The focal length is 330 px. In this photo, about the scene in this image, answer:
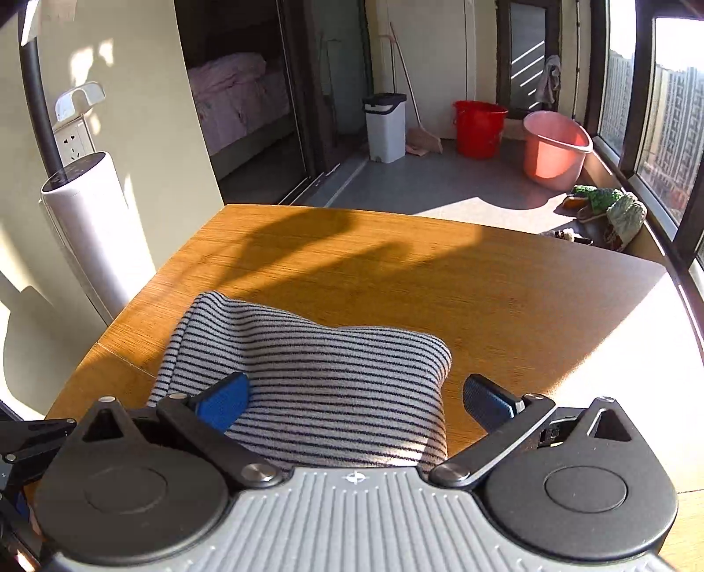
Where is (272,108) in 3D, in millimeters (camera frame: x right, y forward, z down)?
(-576, 1877, -1291)

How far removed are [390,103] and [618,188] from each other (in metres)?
1.259

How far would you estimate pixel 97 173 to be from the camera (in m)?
0.265

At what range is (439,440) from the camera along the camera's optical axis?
0.139 meters

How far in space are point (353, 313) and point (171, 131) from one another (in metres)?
0.682

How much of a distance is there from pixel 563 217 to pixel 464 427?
1.486 meters

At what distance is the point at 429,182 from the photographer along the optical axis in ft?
5.118

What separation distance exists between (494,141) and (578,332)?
6.154 feet

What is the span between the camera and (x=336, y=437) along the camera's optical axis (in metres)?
0.129

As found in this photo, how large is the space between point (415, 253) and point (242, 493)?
282mm

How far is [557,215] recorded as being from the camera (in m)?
1.285

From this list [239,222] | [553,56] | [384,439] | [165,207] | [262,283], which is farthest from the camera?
[553,56]

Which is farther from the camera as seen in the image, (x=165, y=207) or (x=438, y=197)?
(x=438, y=197)

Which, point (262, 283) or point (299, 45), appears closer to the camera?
point (262, 283)

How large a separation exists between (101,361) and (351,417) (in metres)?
0.275

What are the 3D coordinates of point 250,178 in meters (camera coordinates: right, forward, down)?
(-0.623, 1.727, -0.699)

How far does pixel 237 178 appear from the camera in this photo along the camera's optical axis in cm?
173.8

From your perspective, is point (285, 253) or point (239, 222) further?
point (239, 222)

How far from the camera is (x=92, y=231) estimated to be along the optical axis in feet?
0.955

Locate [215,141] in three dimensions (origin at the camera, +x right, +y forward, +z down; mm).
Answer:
(-795, 1546, -881)

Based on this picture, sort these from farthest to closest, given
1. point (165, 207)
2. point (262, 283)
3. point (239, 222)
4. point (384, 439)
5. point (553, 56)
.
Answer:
point (553, 56) → point (165, 207) → point (239, 222) → point (262, 283) → point (384, 439)

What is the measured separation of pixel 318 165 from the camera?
1541 mm

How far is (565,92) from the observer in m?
1.470
